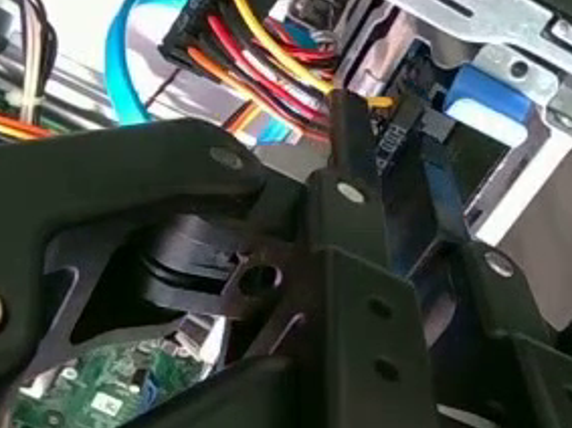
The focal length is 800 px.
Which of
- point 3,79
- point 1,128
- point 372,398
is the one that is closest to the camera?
point 372,398

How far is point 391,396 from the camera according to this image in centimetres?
8.1

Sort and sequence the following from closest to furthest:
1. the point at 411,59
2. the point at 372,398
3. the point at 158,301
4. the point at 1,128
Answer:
the point at 372,398
the point at 158,301
the point at 411,59
the point at 1,128

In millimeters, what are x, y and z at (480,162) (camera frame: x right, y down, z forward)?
(41, -11, 168)

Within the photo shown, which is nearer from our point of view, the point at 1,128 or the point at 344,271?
the point at 344,271

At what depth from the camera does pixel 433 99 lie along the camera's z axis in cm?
16.1

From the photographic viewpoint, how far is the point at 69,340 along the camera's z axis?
106 millimetres

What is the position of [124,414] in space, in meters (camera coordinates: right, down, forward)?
(-0.080, 0.100, 0.402)

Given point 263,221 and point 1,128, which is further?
point 1,128

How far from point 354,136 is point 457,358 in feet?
0.158

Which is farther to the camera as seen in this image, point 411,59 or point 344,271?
point 411,59

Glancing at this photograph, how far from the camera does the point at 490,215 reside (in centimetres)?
17.3

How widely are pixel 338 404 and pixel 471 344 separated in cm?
4.2

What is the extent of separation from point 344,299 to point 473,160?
85mm

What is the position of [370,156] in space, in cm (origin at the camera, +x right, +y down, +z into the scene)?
(1.5, -1.0, 14.0)

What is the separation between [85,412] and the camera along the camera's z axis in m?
0.401

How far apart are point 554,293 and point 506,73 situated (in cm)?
12.9

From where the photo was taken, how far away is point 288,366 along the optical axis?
89 mm

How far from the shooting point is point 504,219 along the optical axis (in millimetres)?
172

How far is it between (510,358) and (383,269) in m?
0.020

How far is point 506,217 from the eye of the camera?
172 mm

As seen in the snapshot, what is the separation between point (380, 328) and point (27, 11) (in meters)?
0.214

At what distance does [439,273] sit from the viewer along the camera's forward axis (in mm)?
131
